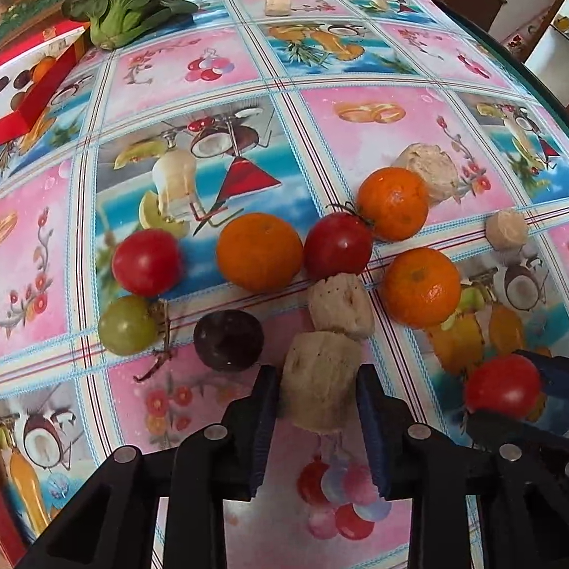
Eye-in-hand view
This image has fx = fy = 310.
How far should the jaws open to grab the orange near (257, 251)? -> ~35mm
open gripper how much for the pale fruit chunk near (338, 298)? -> ~24mm
How far back from the lens is the orange near (257, 251)? -> ~114mm
